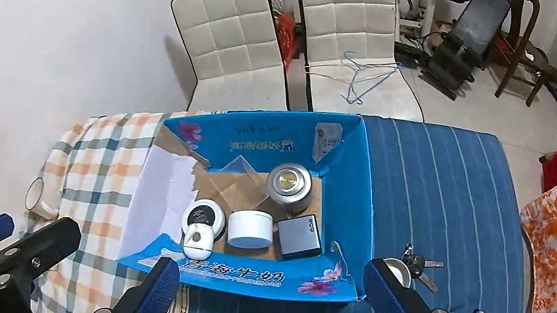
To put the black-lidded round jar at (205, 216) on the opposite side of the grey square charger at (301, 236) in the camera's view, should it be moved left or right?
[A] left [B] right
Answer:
B
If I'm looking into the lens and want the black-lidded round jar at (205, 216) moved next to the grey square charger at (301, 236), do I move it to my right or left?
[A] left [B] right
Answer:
A
